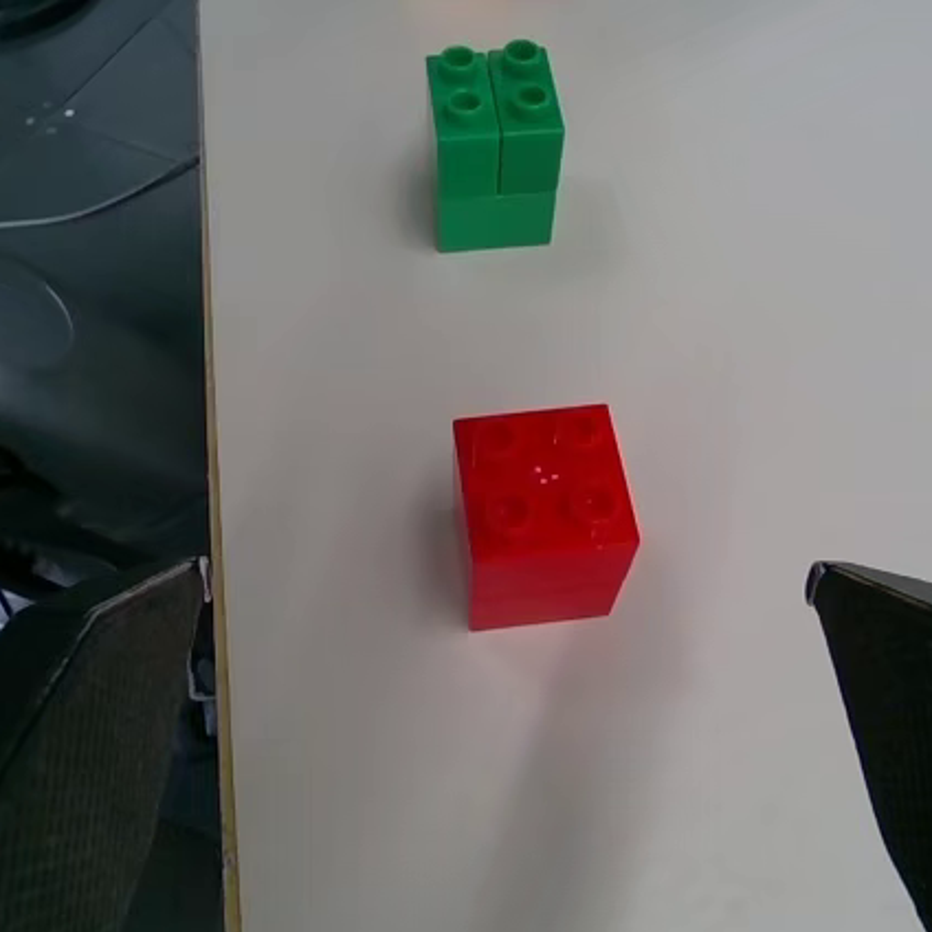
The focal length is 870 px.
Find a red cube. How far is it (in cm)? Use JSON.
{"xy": [544, 513], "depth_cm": 15.7}
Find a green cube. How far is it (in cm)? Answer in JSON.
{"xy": [495, 146], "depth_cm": 20.4}
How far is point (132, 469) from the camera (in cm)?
40.8
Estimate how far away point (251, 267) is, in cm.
23.2
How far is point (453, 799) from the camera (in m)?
0.170
